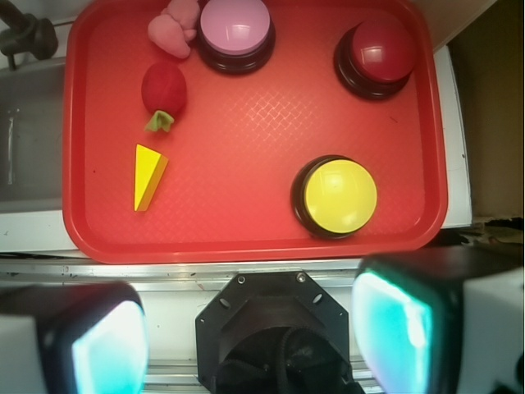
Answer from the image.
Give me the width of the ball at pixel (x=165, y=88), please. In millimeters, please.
42 mm

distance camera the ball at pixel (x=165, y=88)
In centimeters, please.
24.6 cm

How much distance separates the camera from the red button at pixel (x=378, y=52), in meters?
0.261 m

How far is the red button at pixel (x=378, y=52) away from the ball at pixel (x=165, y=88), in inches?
8.4 in

